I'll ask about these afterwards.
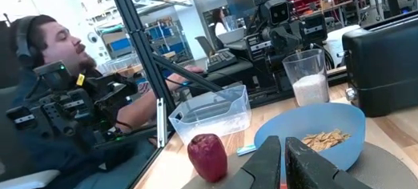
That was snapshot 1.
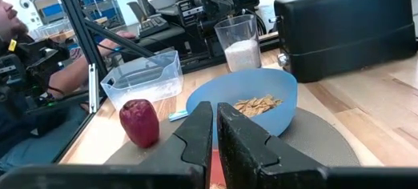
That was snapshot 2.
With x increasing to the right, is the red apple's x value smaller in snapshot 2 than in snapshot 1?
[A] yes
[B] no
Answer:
[A] yes
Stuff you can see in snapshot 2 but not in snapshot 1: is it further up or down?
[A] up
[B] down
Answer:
[B] down
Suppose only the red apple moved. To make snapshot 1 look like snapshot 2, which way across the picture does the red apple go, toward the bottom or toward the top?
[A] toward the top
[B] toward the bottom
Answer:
[A] toward the top
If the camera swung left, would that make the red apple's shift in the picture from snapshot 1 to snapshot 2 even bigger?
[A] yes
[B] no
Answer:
[B] no
